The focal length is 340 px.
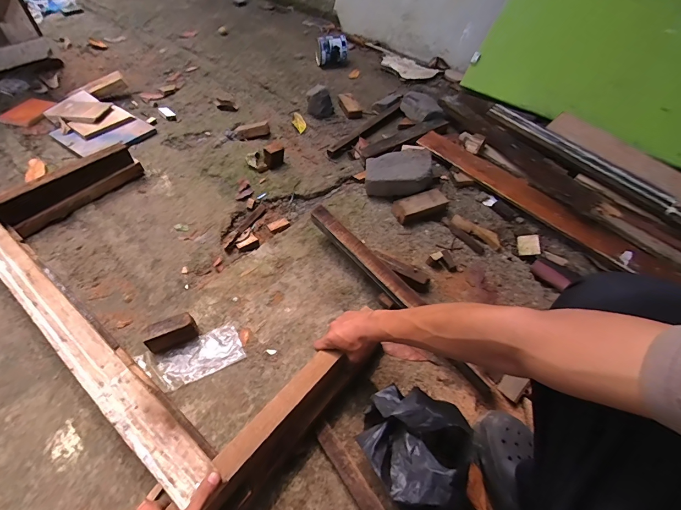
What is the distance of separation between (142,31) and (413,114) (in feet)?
4.807

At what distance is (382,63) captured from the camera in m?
1.540

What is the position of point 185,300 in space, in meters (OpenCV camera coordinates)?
(-0.374, 0.109, 0.799)

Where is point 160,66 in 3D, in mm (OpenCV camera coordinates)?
(-816, -850, 1507)

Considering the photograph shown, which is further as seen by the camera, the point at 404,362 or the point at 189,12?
the point at 189,12

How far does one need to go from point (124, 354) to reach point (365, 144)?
938 millimetres

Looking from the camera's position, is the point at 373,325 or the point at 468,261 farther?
the point at 468,261

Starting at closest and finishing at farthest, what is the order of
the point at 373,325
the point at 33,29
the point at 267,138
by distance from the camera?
the point at 373,325 < the point at 267,138 < the point at 33,29

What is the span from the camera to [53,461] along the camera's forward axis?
22.84 inches

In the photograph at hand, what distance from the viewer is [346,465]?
0.580 meters

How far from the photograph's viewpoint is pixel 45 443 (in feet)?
1.973

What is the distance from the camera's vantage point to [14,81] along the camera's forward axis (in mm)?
1329

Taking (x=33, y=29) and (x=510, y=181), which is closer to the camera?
(x=510, y=181)

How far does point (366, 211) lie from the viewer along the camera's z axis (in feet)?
3.315

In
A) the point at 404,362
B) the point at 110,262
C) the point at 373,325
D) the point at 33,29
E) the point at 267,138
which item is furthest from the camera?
the point at 33,29

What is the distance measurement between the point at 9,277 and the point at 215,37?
1.488 metres

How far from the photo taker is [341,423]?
645mm

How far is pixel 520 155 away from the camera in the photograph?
1.092 metres

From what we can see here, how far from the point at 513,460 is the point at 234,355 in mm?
558

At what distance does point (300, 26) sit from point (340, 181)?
3.872ft

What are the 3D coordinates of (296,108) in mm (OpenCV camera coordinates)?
(-174, -574, 1316)

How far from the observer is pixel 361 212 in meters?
1.004

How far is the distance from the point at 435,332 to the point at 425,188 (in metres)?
0.660
